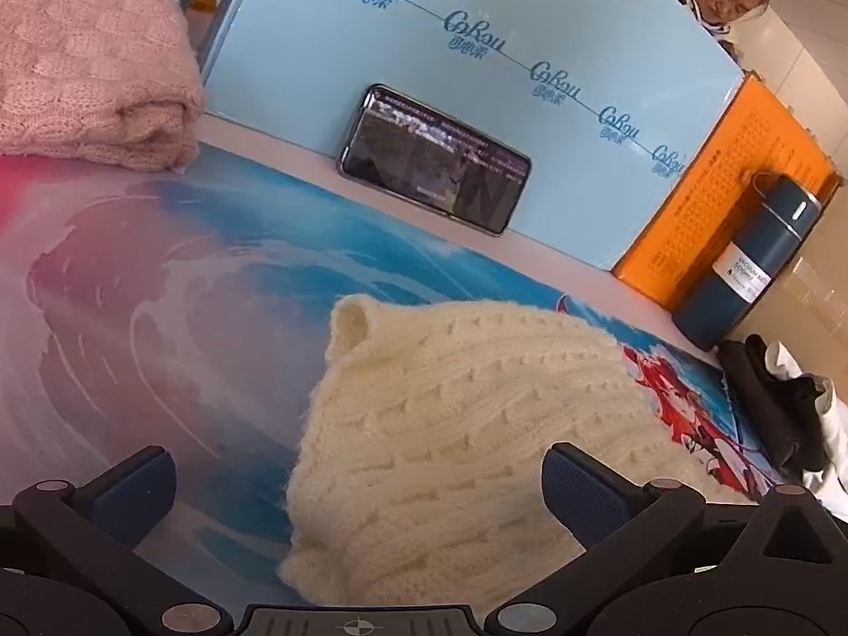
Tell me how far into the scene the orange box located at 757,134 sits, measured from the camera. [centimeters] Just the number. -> 50.7
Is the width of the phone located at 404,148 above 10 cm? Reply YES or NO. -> NO
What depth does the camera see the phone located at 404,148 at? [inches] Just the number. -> 16.8
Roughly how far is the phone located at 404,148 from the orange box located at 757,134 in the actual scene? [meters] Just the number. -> 0.424
